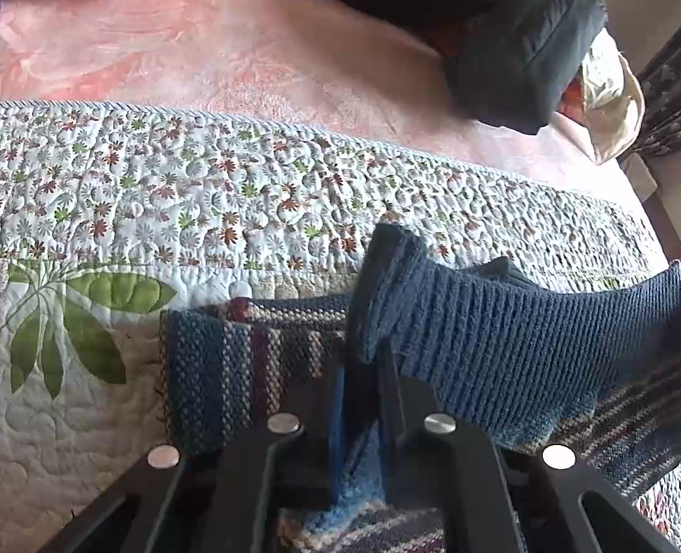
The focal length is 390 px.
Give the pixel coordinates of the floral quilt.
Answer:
(43, 347)

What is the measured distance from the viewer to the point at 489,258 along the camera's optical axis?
387 millimetres

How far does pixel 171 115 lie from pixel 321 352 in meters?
0.248

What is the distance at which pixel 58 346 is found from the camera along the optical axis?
197 millimetres

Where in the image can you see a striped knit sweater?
(539,359)

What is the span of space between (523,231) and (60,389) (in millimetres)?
483

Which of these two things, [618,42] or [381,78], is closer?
[381,78]

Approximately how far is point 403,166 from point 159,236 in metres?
0.261

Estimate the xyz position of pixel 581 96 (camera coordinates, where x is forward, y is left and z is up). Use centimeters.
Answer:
(59.1, -47.1, 35.0)

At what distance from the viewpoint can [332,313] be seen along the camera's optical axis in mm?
271

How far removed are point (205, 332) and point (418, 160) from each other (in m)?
0.305

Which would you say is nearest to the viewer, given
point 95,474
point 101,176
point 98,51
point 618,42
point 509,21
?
point 95,474

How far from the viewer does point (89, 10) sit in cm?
32.2

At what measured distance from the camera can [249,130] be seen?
1.097ft

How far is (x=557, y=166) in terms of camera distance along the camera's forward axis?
55.7 centimetres

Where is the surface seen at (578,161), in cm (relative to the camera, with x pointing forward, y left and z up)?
(61.0, -45.1, 21.5)

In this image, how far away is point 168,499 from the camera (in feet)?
0.178

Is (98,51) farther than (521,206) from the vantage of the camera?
No

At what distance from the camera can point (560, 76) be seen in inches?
16.44
